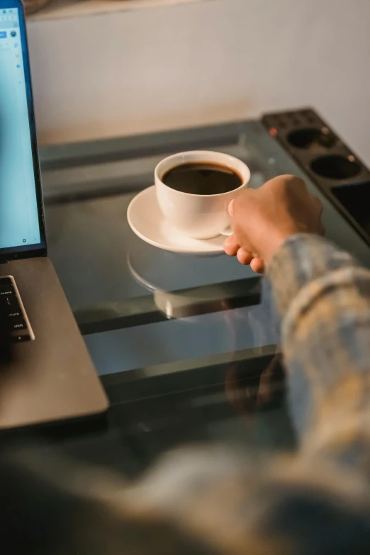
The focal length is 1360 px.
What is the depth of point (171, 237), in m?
1.31
